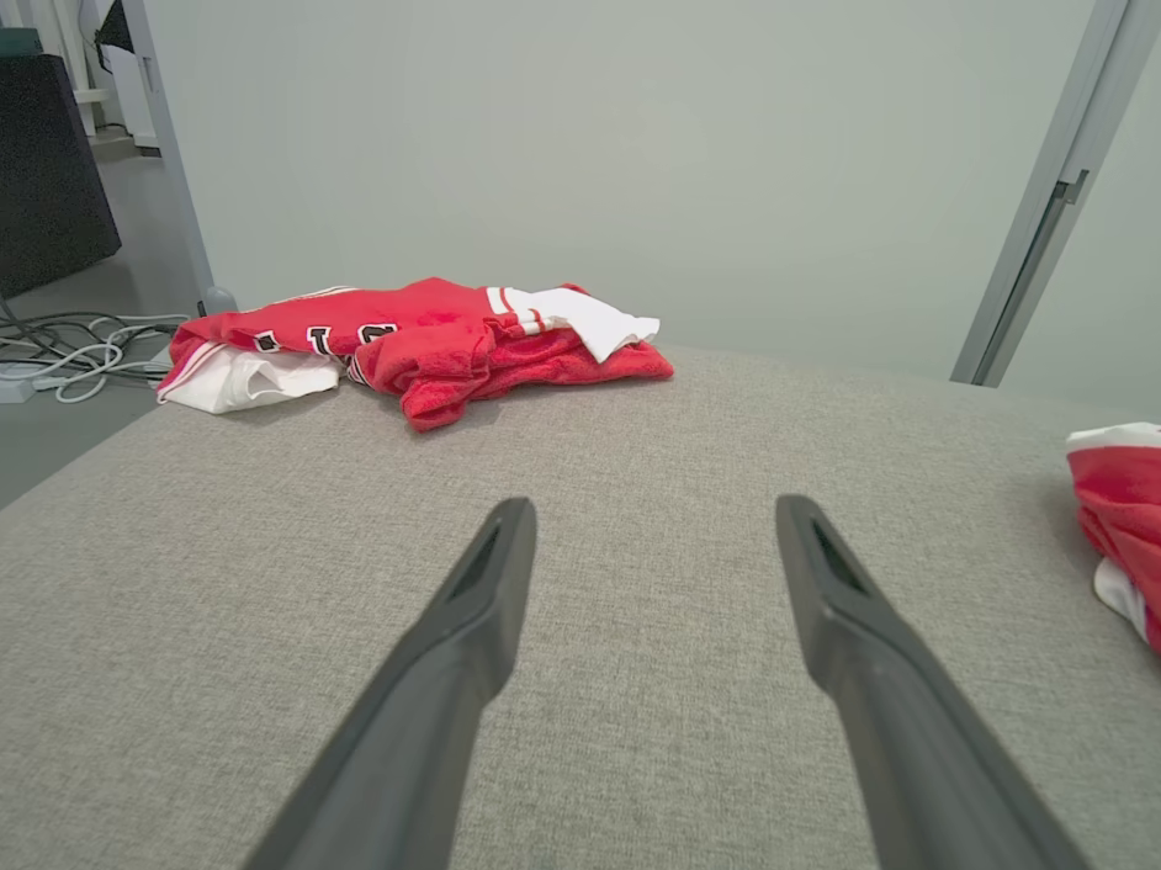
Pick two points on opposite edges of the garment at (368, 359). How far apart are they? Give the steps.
Real size ≈ 32.3 cm
Opposite edges: (165, 378), (654, 333)
Size in the image = √((654 - 165)² + (378 - 333)²) = 491 px
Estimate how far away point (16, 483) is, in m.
0.81
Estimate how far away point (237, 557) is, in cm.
23.7
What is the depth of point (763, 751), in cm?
19.0
